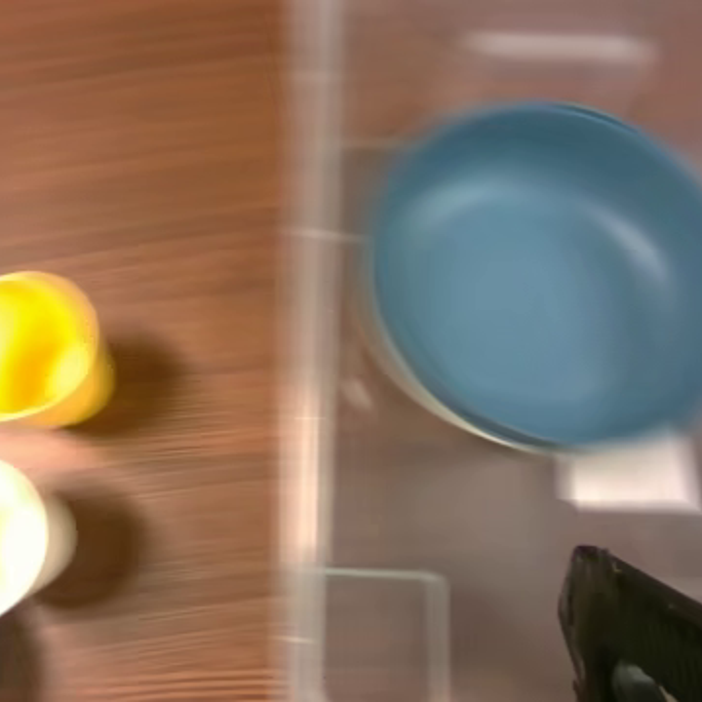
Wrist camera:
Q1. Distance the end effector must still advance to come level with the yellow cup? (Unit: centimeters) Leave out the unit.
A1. 25.5

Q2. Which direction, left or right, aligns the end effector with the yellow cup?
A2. left

